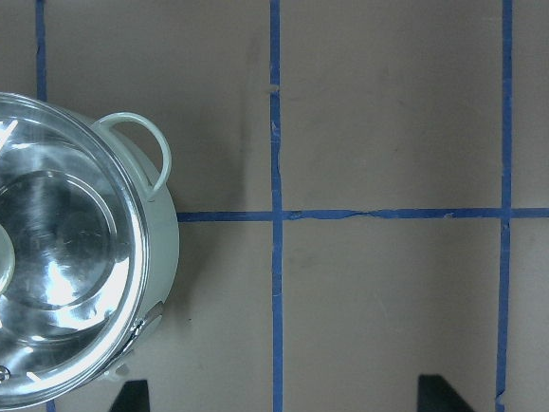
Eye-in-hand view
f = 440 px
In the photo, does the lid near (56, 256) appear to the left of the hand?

yes

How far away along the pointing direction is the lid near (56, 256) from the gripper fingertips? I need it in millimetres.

Still 266 mm.

